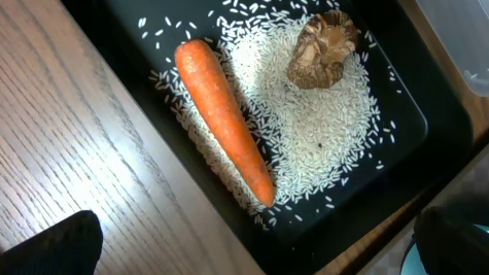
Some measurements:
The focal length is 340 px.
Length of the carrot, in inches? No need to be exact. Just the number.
5
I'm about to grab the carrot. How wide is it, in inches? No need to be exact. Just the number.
1
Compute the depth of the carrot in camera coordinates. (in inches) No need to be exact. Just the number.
9
